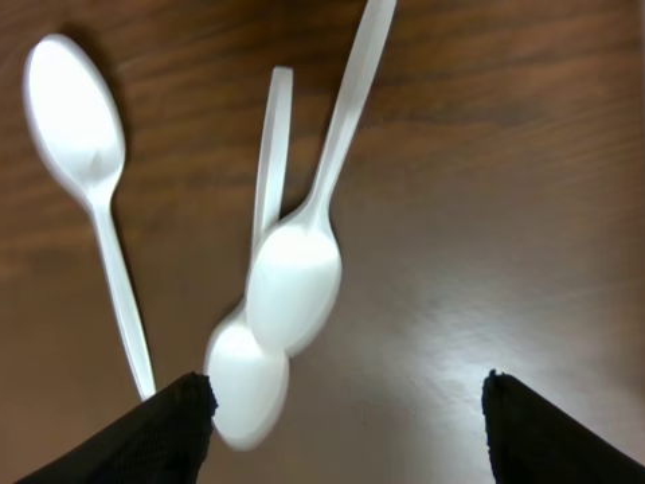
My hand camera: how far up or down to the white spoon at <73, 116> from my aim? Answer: Nudge it 4.2 centimetres up.
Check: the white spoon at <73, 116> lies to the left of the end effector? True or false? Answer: true
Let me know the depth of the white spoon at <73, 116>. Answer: Roughly 17.3 centimetres from the viewpoint.
